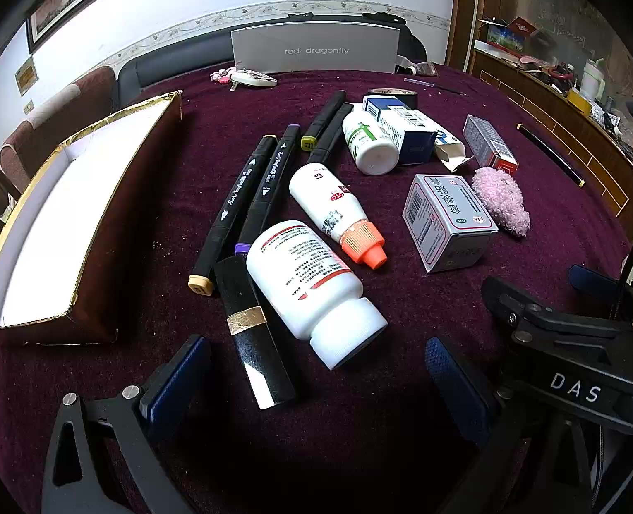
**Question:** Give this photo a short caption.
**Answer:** Bottles, markers and boxes on dark velvet

**Question:** Which of the point at <459, 96> or the orange-capped dropper bottle at <335, 213> is the shorter distance from the camera?
**Answer:** the orange-capped dropper bottle at <335, 213>

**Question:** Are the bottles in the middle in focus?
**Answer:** Yes, the bottles in the middle look reasonably sharp.

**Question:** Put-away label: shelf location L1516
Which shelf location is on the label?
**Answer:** The label gives shelf location L1516.

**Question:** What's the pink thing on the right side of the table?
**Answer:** It's a fluffy pink object, like a small pom-pom or fuzzy ball.

